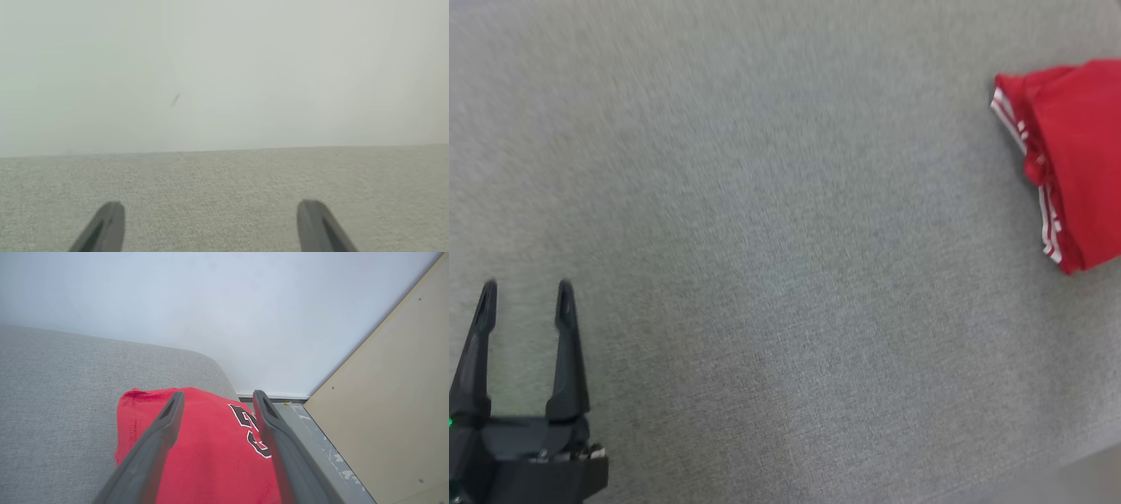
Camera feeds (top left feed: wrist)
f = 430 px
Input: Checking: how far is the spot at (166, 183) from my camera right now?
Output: roughly 29.5 cm
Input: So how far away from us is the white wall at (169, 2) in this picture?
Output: roughly 48.4 cm
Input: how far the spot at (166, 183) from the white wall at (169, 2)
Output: roughly 25.6 cm
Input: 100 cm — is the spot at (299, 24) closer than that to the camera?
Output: yes
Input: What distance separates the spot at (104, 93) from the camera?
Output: roughly 48.7 cm
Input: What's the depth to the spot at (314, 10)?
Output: roughly 55.6 cm
